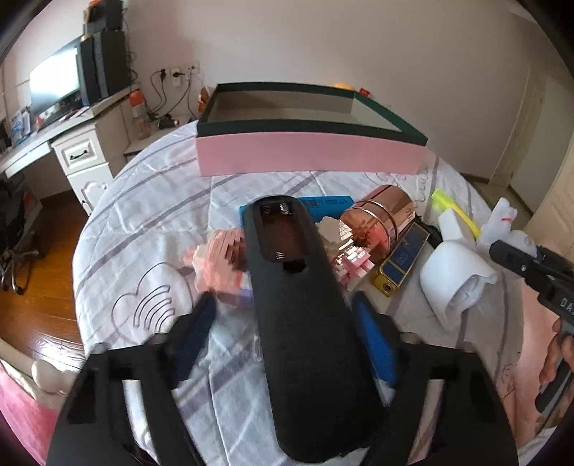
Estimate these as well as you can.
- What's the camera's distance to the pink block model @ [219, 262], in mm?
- 123 mm
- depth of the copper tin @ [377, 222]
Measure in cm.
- 13.2 cm
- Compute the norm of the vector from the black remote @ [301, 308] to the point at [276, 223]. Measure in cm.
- 5.1 cm
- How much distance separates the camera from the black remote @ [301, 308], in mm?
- 92 mm
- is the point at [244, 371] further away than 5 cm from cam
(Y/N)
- Y
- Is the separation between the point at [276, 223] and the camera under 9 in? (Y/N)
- Y
